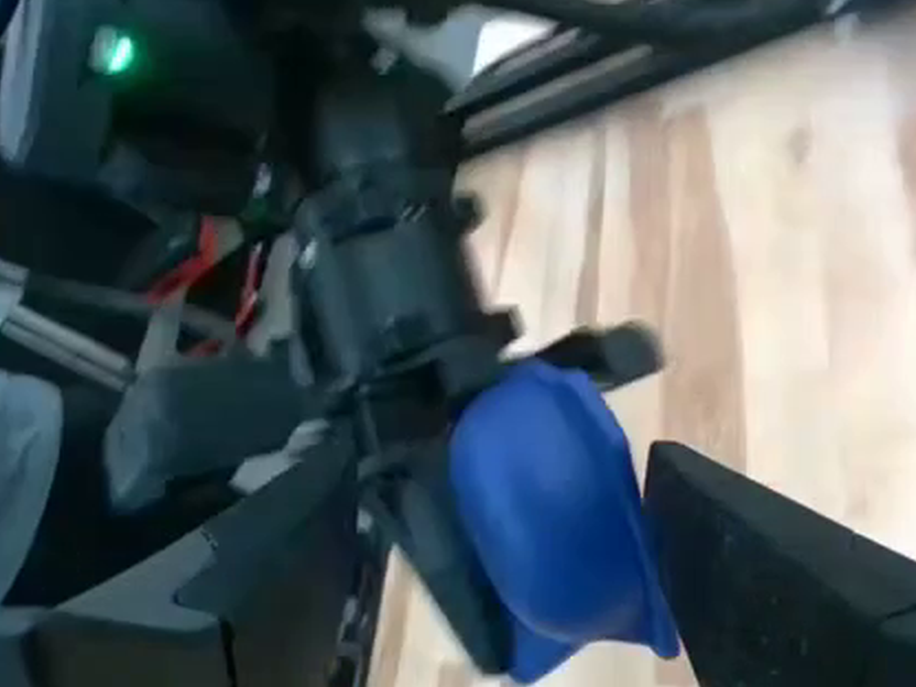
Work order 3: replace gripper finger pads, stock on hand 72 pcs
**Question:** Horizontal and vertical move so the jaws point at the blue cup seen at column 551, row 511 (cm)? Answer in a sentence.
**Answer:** 0.6 centimeters right and 0.5 centimeters down should do it.

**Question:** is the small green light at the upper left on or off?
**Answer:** It's on, glowing green.

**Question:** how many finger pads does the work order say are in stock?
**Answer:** The work order lists 72 pcs in stock.

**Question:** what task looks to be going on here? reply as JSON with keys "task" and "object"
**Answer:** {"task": "handling an object between two grippers, possibly a handover", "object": "blue cup-like item"}

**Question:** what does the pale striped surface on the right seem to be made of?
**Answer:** wood planks or strips

